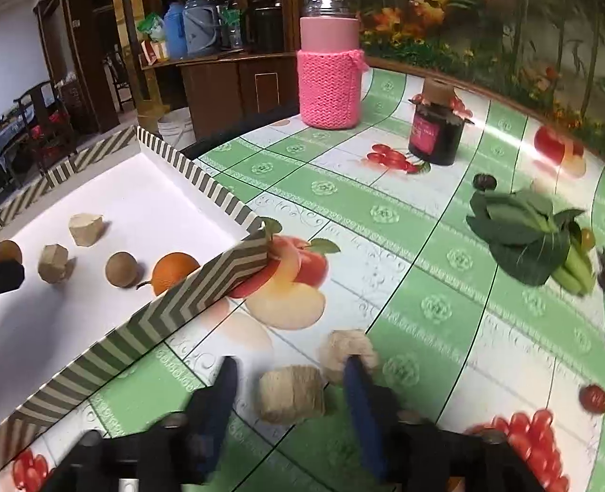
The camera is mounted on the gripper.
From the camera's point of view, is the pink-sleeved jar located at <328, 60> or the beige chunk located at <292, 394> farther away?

The pink-sleeved jar.

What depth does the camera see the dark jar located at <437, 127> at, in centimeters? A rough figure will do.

26 centimeters.

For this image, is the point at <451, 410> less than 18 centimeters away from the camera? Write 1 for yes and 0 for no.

1

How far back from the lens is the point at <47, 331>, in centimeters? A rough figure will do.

14 centimeters.

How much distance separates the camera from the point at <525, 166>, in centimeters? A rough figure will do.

30 centimeters.

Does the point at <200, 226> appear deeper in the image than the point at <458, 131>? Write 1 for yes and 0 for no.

0

